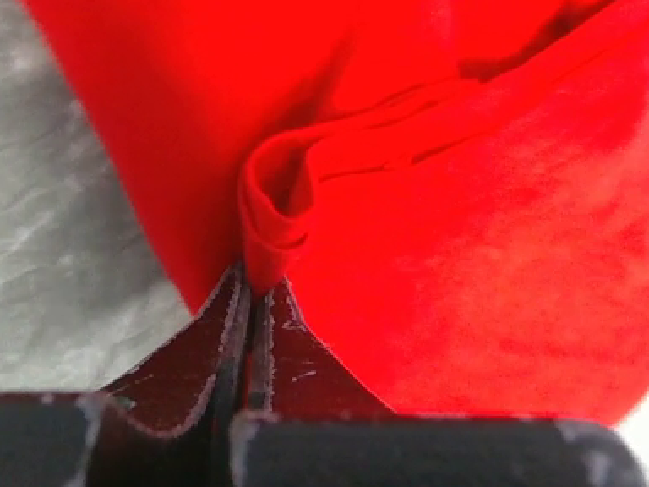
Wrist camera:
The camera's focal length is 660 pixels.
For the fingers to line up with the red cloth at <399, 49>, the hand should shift 3.3 centimeters right.
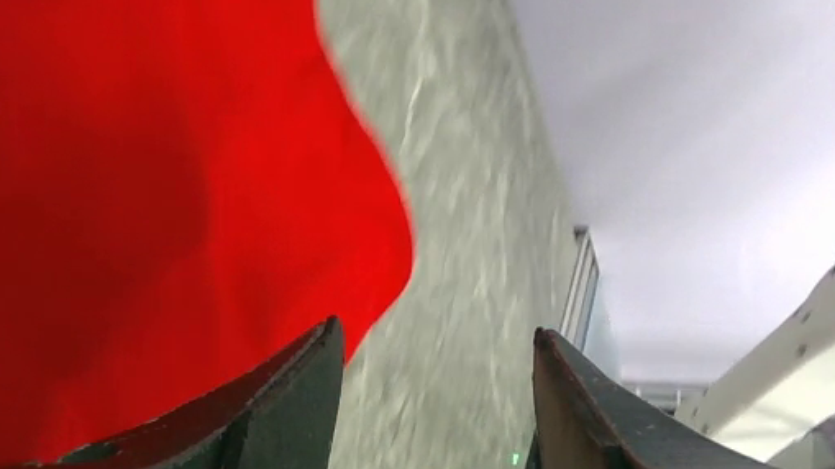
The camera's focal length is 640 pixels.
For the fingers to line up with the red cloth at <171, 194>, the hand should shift 7.7 centimeters left.
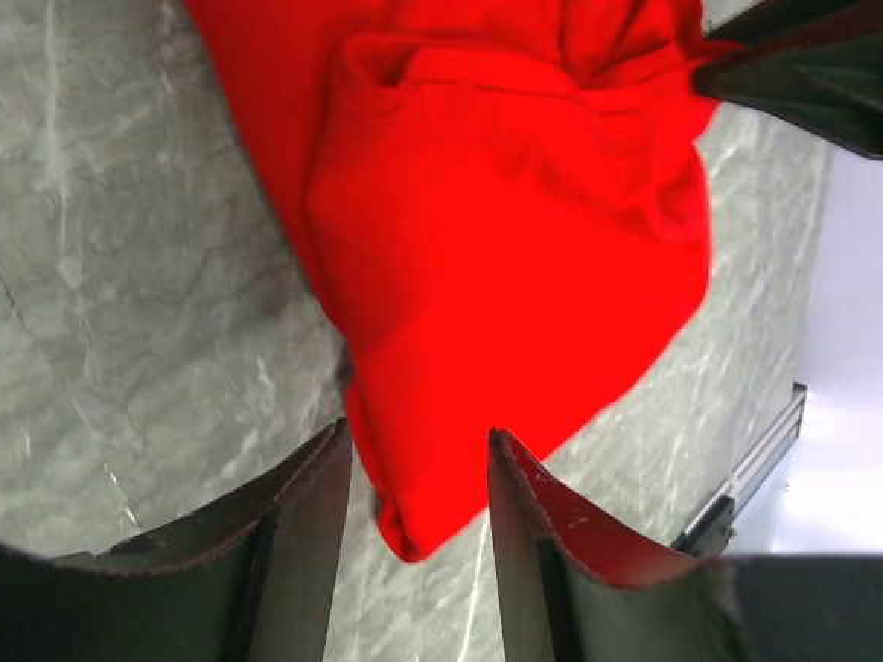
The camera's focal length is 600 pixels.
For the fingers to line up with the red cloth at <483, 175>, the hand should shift 1.8 centimeters right.
